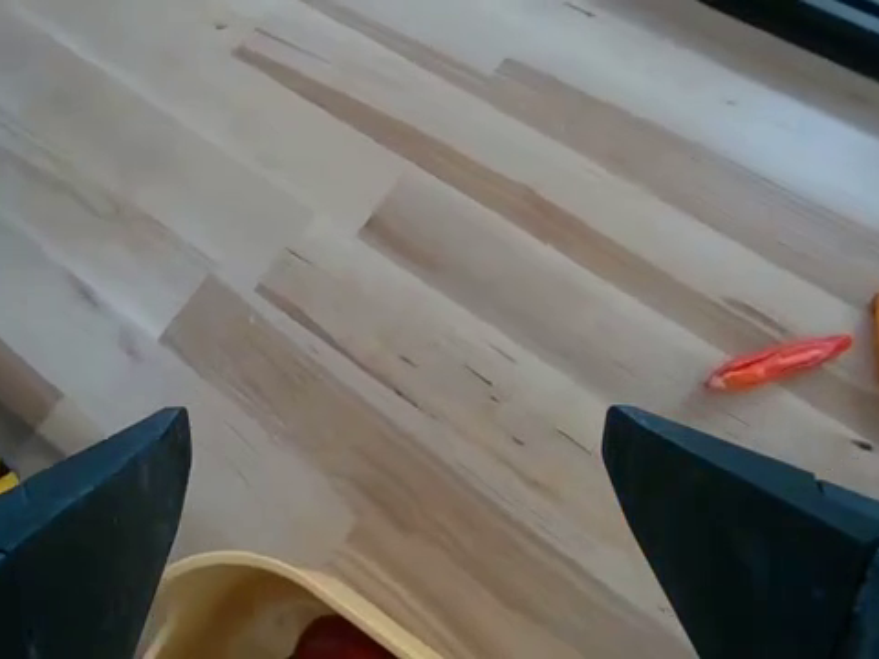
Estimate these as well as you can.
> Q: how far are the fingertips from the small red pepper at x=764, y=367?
18.7cm.
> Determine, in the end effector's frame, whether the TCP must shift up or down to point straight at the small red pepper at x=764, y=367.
Down.
